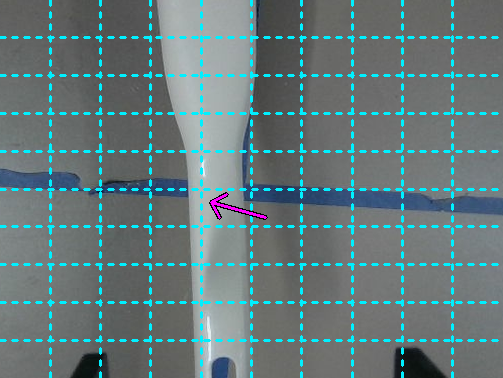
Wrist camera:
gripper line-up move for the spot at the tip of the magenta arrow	left: 1 inch and up: 2 inches
